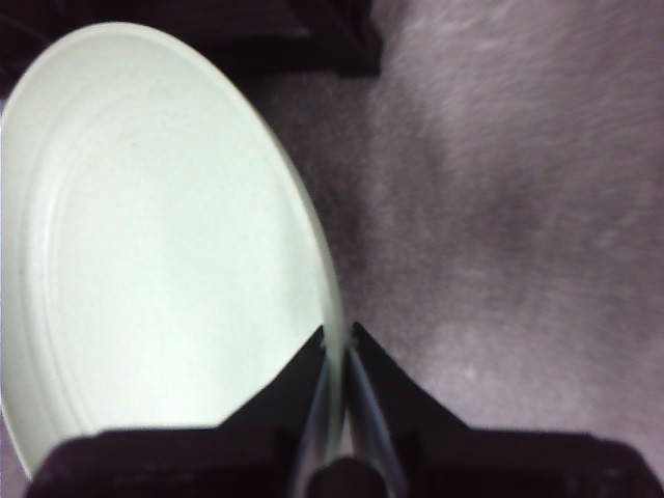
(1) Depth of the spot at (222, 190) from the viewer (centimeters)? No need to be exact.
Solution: 16
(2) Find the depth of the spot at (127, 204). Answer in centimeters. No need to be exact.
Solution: 20
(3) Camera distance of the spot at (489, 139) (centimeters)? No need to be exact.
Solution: 17
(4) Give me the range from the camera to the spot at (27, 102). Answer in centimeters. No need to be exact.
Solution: 19
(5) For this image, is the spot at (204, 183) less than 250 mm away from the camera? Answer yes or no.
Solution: yes
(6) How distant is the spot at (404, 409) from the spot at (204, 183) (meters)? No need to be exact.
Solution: 0.11
